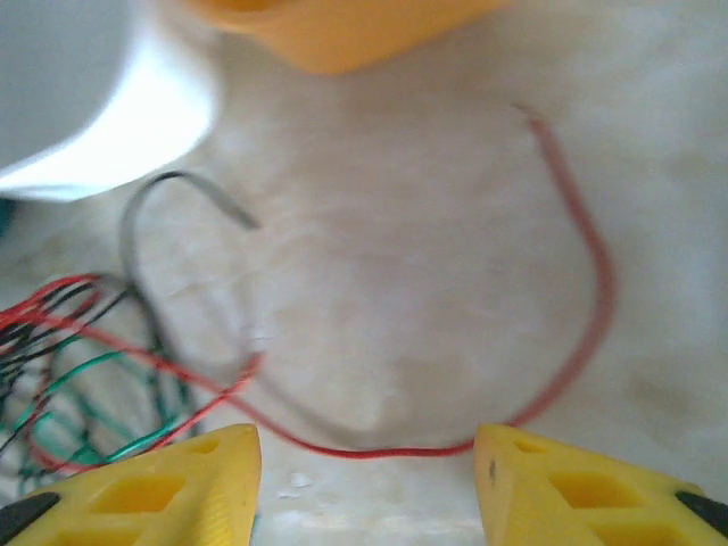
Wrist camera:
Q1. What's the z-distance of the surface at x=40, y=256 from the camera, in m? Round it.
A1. 0.28 m.

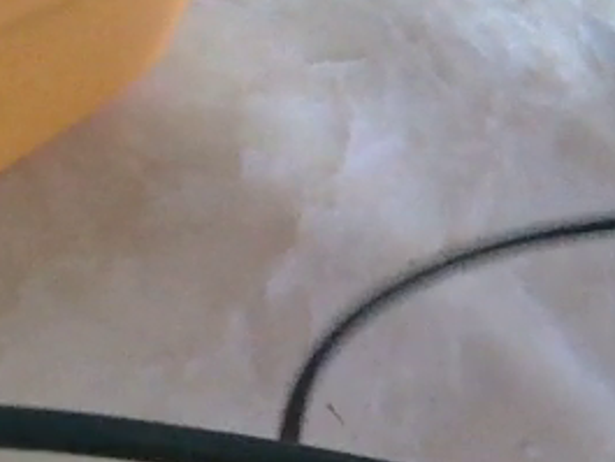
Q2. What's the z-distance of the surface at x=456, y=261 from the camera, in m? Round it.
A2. 0.23 m.

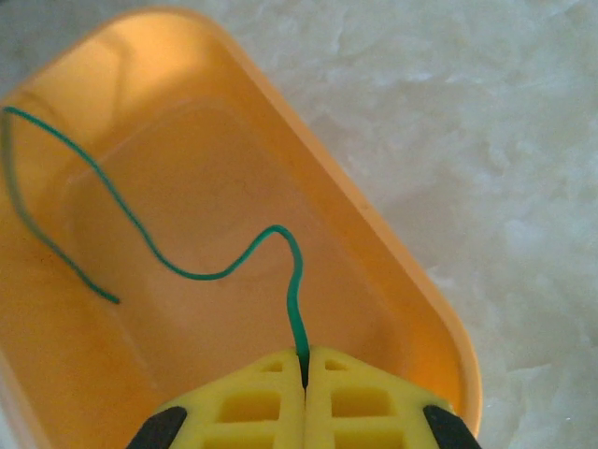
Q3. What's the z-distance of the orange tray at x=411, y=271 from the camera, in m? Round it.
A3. 0.14 m.

